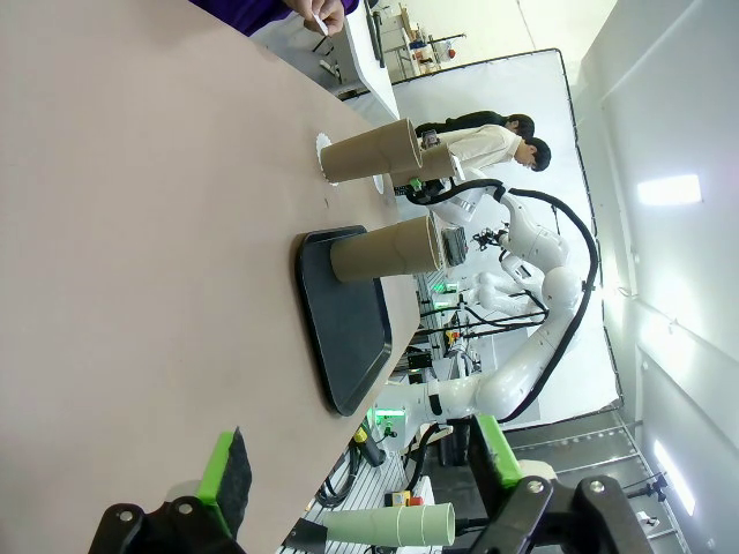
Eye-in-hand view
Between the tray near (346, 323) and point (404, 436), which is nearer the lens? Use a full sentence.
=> Of the two, point (404, 436) and the tray near (346, 323), the one nearest the camera is the tray near (346, 323).
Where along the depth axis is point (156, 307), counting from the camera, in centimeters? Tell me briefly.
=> Point (156, 307) sits 28.8 centimetres from the camera.
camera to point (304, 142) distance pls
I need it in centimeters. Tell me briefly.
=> In camera coordinates, point (304, 142) has a depth of 64.5 centimetres.
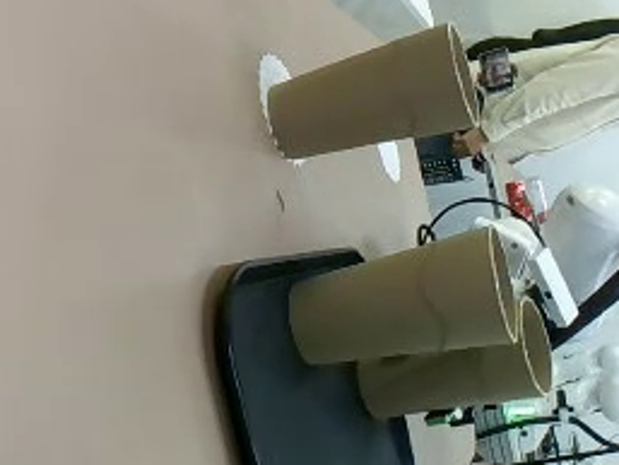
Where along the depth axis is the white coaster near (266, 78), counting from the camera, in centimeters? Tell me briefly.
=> The white coaster near (266, 78) sits 74.3 centimetres from the camera.
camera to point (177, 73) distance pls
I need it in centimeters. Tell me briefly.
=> In camera coordinates, point (177, 73) has a depth of 57.4 centimetres.
